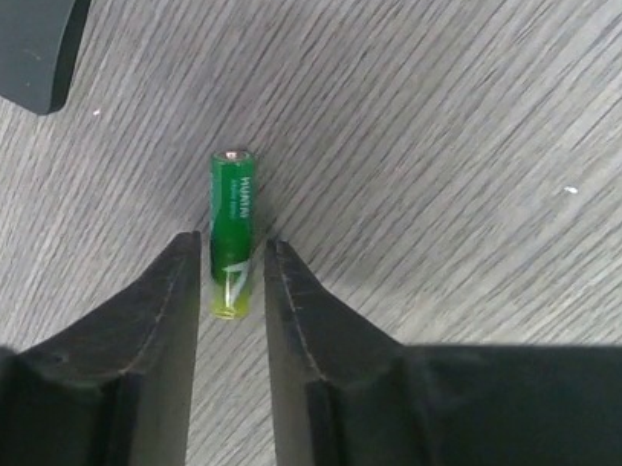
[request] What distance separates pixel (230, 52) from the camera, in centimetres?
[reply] 13.1
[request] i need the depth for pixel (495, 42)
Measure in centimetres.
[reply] 12.1
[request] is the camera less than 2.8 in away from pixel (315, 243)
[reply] no
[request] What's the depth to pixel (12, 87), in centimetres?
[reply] 14.0
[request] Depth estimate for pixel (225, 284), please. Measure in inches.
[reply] 5.9
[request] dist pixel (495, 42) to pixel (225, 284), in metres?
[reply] 0.082
